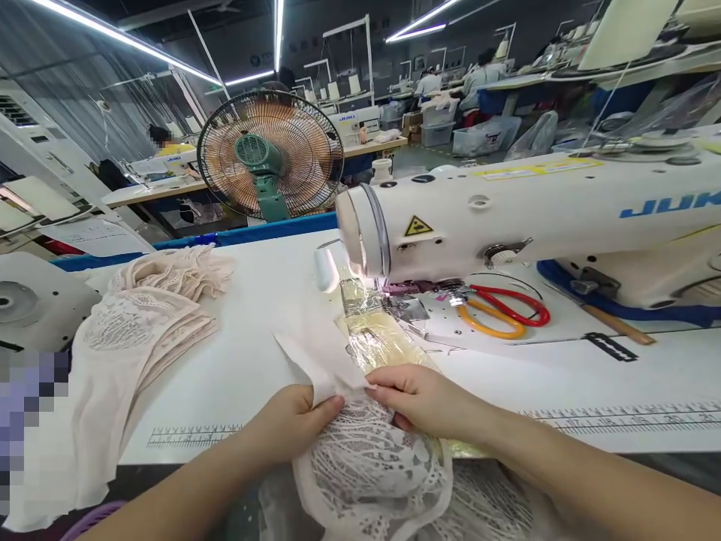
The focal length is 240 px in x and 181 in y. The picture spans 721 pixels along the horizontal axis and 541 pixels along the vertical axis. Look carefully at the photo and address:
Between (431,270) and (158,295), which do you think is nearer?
(431,270)

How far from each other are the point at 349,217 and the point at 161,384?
388 millimetres

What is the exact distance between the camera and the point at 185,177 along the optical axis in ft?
4.244

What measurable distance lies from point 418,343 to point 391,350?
38 millimetres

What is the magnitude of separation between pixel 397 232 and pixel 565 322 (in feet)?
1.012

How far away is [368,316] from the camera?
0.370 m

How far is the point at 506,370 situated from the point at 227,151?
37.80 inches

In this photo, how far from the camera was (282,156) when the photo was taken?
722 mm

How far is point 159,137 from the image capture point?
173.5 cm

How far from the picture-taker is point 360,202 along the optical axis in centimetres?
19.3

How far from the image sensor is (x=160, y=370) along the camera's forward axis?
11.32 inches

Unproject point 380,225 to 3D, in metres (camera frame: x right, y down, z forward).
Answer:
(0.014, -0.046, 0.190)

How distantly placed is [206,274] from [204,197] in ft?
5.006

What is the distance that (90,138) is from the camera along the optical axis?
2.358 m

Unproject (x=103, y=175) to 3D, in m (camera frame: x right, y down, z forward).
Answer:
(-3.170, -1.587, 2.334)

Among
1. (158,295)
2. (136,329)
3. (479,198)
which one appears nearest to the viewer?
(479,198)

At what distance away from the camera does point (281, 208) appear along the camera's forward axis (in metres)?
0.710

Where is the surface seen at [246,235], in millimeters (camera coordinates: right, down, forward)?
(-352, -146, 681)

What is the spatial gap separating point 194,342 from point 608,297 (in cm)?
56.5

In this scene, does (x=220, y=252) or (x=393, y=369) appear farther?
(x=220, y=252)

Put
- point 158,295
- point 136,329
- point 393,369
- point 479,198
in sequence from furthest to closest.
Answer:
point 158,295 > point 136,329 > point 393,369 > point 479,198

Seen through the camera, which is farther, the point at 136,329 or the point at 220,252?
the point at 220,252

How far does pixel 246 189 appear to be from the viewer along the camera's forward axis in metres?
0.741
